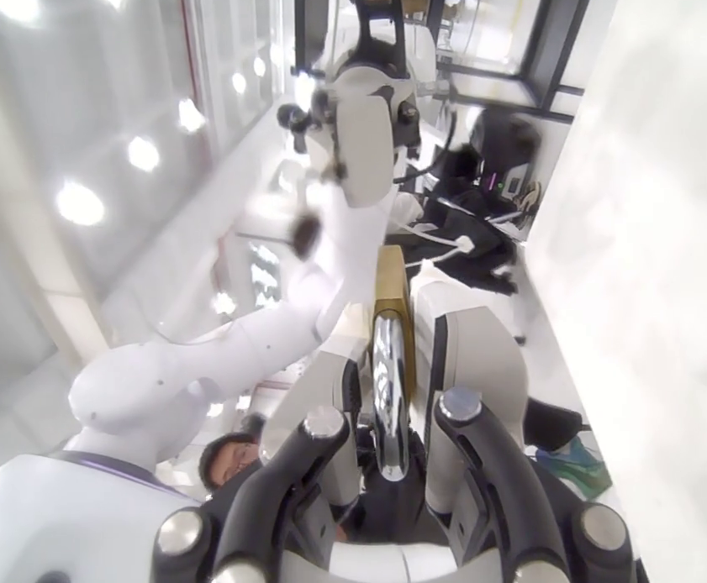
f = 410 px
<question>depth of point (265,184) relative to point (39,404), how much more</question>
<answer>1.66 meters</answer>
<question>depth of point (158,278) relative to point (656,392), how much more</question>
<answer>4.23 meters</answer>
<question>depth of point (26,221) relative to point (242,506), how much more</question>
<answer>3.21 meters</answer>
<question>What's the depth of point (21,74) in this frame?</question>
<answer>3.06 meters</answer>
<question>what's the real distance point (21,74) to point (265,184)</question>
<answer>2.60 meters</answer>
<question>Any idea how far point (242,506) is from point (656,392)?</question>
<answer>0.30 meters</answer>
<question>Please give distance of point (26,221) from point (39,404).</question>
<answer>1.60 meters</answer>
